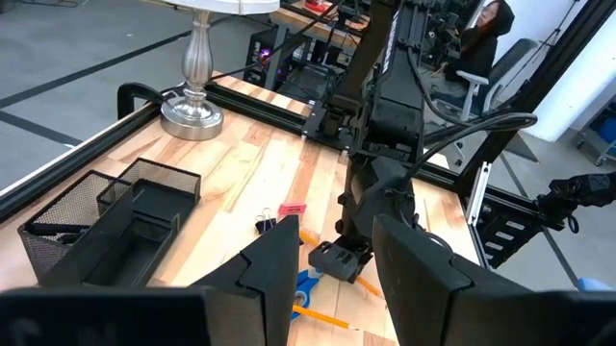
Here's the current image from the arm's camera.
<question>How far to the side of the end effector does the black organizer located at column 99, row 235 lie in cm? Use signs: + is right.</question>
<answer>-24.7</answer>
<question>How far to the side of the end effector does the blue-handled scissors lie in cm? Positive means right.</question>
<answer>-1.2</answer>
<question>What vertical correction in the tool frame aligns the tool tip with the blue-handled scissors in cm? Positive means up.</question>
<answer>-24.0</answer>
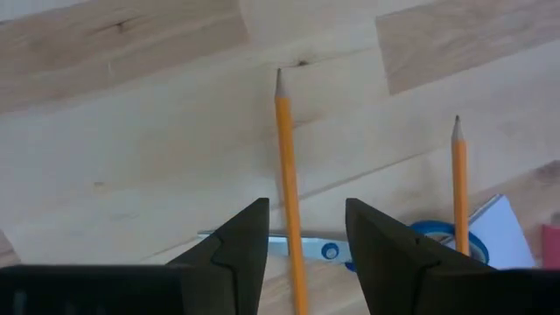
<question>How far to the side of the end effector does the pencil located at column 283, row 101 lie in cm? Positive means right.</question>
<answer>-1.0</answer>
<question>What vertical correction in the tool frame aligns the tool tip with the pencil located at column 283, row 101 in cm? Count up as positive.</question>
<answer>2.9</answer>
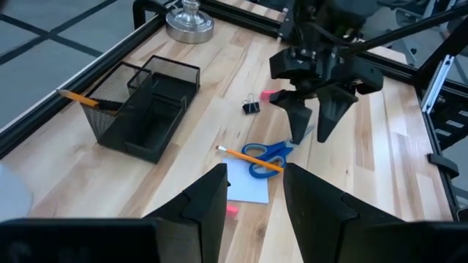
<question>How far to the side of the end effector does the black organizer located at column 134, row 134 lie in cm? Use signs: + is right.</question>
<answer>-17.9</answer>
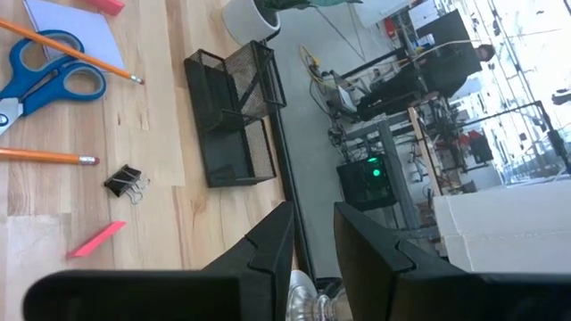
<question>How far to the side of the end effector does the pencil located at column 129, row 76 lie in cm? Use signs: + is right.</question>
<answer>-20.0</answer>
